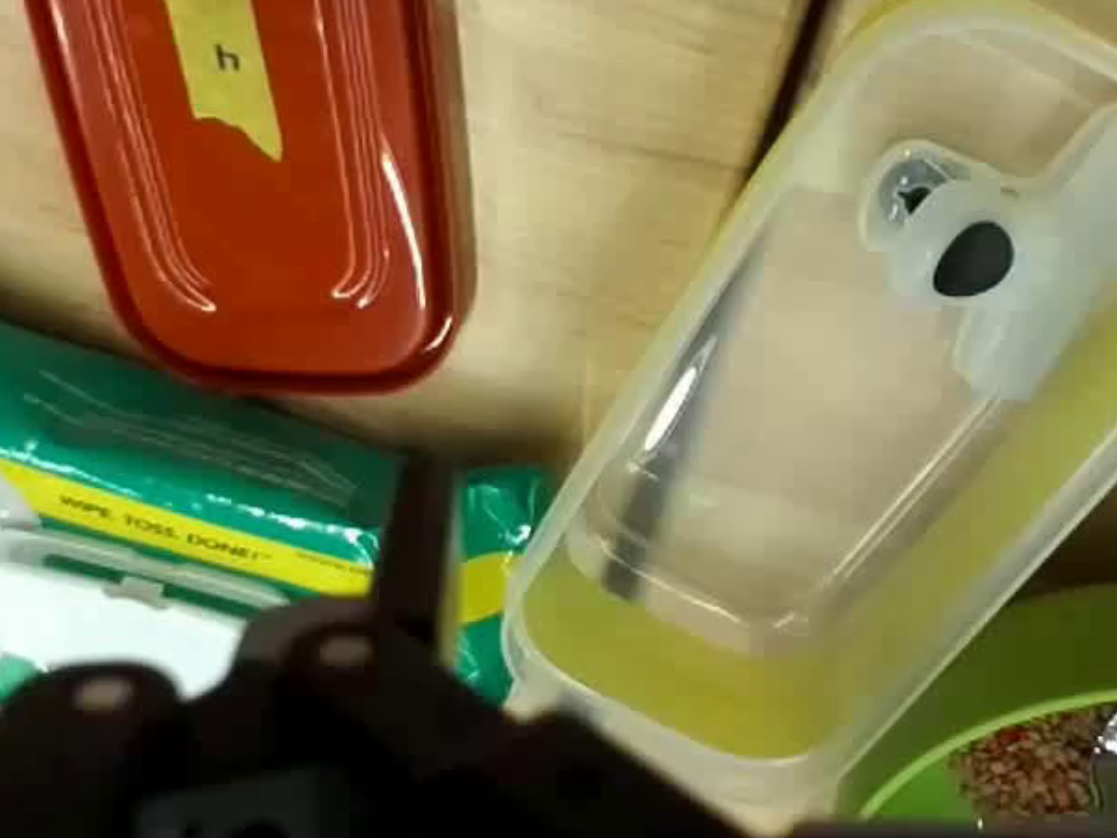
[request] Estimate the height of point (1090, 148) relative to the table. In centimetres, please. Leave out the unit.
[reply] 1.9
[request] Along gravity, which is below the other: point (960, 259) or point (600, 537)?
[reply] point (600, 537)
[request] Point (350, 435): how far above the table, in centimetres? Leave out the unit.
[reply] 0.0
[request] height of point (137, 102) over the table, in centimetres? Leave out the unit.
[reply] 1.5
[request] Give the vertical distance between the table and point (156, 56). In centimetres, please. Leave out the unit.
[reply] 1.5
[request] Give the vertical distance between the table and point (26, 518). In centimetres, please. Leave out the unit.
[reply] 5.0
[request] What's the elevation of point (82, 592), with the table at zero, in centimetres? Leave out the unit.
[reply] 5.6
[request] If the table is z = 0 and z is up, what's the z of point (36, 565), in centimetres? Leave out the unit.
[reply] 5.0
